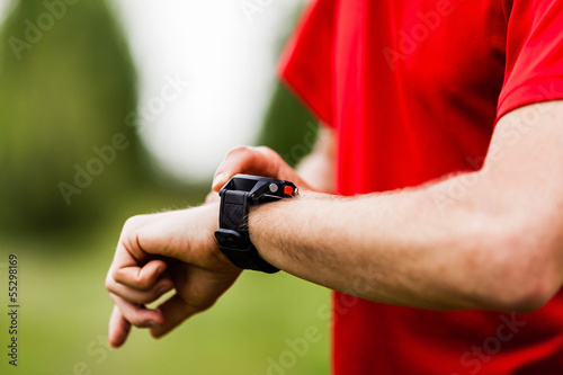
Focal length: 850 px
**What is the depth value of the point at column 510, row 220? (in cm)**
57.4

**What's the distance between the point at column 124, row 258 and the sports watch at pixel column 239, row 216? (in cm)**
14.6

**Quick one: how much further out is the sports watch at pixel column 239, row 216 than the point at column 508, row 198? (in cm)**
12.5

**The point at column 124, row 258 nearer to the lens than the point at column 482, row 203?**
No

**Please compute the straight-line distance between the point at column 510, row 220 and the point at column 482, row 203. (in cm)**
2.4

